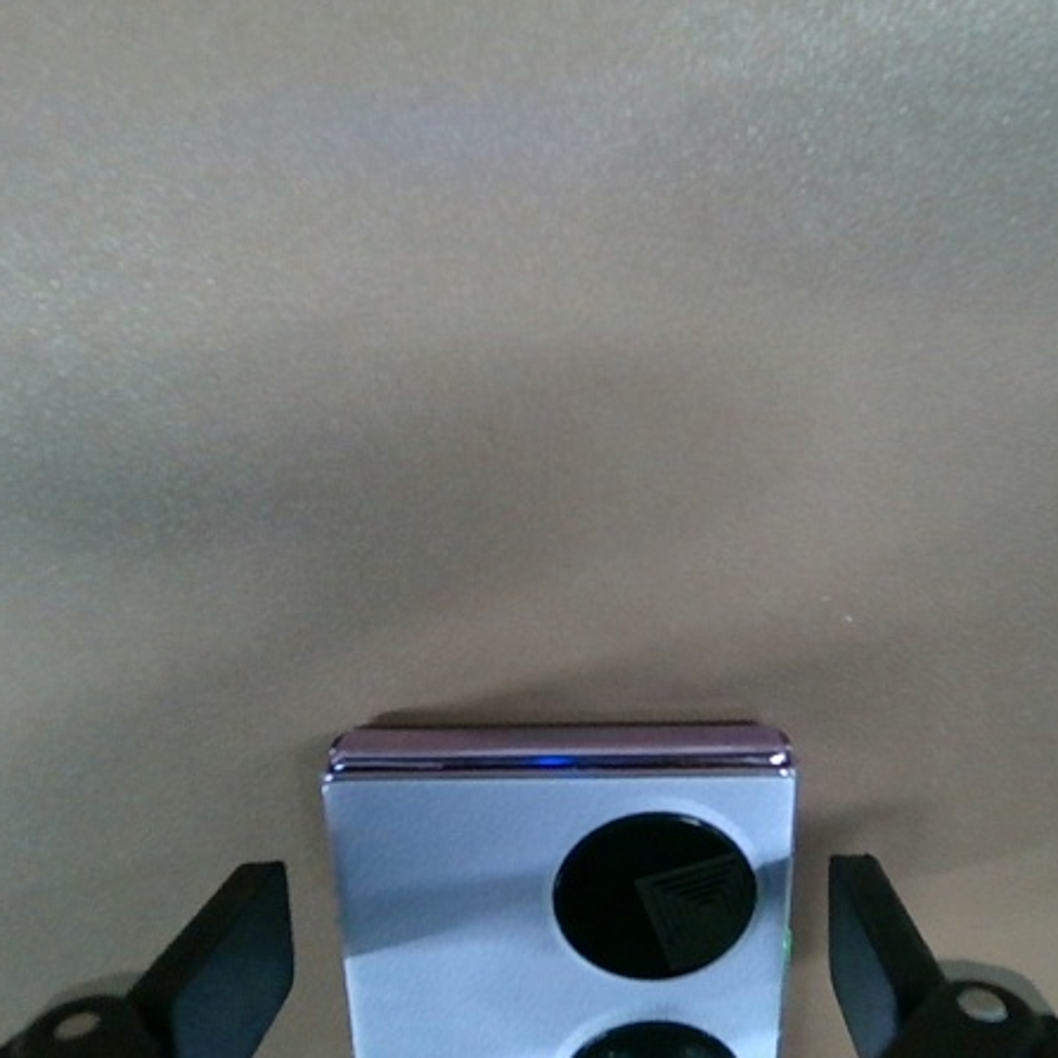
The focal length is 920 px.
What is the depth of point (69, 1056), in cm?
9.8
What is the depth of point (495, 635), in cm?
14.5
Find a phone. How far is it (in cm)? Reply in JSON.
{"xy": [564, 893], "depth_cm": 14.0}
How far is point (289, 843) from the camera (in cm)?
15.5
